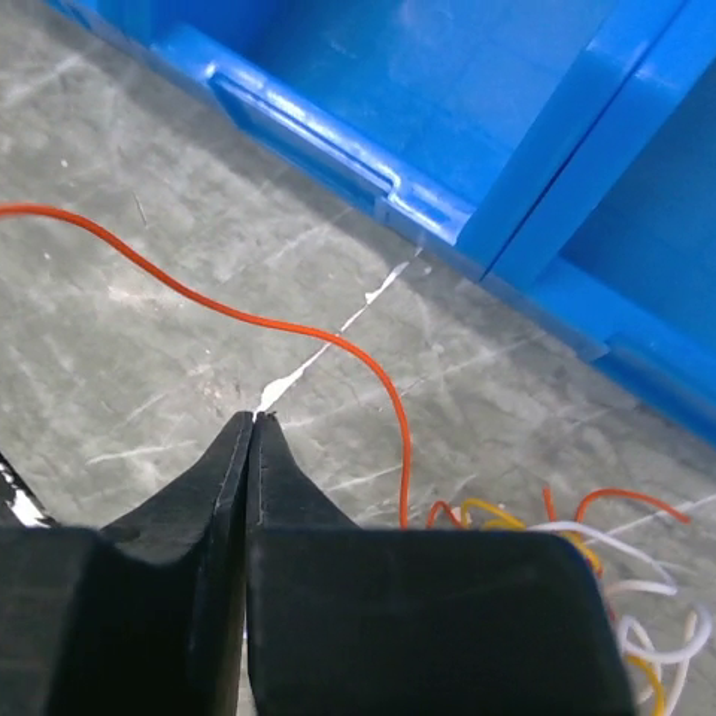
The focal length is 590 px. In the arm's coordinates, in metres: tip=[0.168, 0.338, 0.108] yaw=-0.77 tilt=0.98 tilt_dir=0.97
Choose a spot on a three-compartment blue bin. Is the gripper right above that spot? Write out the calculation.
Three-compartment blue bin: at (484, 126)
Going straight down, the gripper lands at: (324, 419)
Error right in the image ≈ 0.065 m
Error up in the image ≈ 0.116 m
Image right, in the arm's axes = (cos(yaw), sin(yaw)) = (cos(-0.77), sin(-0.77)) = (0.718, -0.696)
Image up, in the arm's axes = (-sin(yaw), cos(yaw)) = (0.696, 0.718)
Move = error right × image right + error up × image up = 0.065 × (0.718, -0.696) + 0.116 × (0.696, 0.718) = (0.127, 0.038) m
Goal = tip + move = (0.168, 0.338) + (0.127, 0.038) = (0.295, 0.376) m
Length of the move = √(0.127² + 0.038²) = 0.133 m
Lined up (within 0.02 m)? 0.133 ≥ 0.02, so no
